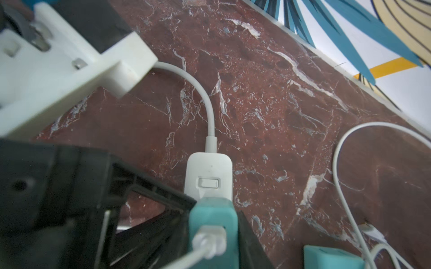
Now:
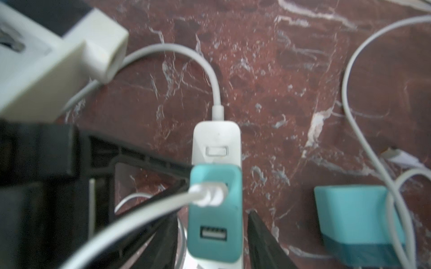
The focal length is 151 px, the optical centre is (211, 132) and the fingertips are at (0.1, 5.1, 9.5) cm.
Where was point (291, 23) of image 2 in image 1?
[300, 90]
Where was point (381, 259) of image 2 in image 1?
out of view
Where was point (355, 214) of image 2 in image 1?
out of view
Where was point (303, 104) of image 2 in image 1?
[302, 164]
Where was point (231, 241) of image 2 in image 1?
out of view
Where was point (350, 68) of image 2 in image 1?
[341, 143]
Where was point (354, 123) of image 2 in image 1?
[341, 192]
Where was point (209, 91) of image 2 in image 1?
[222, 131]
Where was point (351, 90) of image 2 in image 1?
[340, 162]
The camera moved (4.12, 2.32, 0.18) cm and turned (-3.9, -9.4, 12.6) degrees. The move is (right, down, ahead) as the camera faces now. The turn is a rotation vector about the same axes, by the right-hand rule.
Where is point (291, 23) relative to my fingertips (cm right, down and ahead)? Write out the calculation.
Same point in image 1: (300, 90)
Lens distortion: small
With the camera's turn undone = (300, 90) rotated by (3.9, 9.4, -12.6) degrees = (325, 49)
Shift in x = 325 - 291 = 34 px
Pixels from centre = 325 - 211 = 114 px
Depth = (focal length · move right - pixels from centre · move ahead) / shift = (151 · 4.12 - 114 · 0.18) / 34 = (622.12 - 20.52) / 34 = 601.6 / 34 = 17.7 cm
Right of the camera ≈ 9.3 cm
Down from the camera ≈ -11.9 cm
From the fingertips = (right, down, depth) - fingertips = (9.3, -11.9, 17.7) - (0.1, 5.1, 9.5) = (9.2, -17.0, 8.2) cm
Between the fingers? no
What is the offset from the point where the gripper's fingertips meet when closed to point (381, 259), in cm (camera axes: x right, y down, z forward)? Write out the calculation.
Same point in image 1: out of view, so can't triangulate
Depth ≈ 9.4 cm
Right of the camera ≈ 10.5 cm
Down from the camera ≈ 7.4 cm
From the fingertips = (right, down, depth) - fingertips = (10.5, 7.4, 9.4) - (0.1, 5.1, 9.5) = (10.4, 2.3, -0.1) cm
Between the fingers? no
